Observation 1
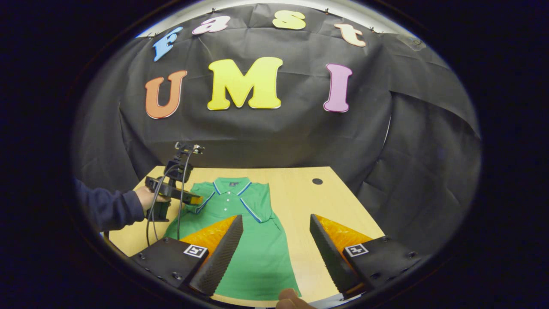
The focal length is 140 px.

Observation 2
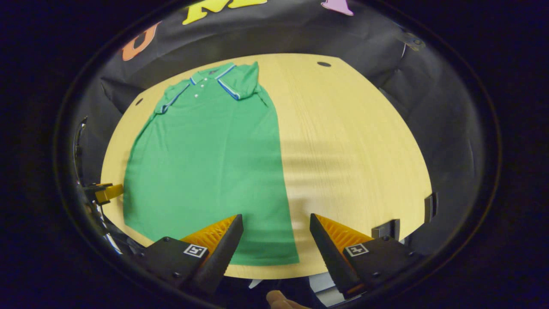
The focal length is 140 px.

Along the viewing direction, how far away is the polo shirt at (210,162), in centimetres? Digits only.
20.4
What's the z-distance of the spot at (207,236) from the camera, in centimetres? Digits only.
8.8
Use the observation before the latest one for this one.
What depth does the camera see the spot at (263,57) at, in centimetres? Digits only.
47.3
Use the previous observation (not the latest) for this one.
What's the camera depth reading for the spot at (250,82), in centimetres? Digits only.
52.9
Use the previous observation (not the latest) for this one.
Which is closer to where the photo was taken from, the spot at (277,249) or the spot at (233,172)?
spot at (277,249)
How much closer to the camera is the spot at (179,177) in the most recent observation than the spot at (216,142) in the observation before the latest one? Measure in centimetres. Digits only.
45.8
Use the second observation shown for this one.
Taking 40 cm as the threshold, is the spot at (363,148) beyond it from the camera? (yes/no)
No
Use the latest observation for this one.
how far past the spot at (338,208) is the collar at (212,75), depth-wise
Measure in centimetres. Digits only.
18.0
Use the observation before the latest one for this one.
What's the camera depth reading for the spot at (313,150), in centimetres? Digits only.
73.3
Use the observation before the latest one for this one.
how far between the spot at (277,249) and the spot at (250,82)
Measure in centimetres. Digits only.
73.7
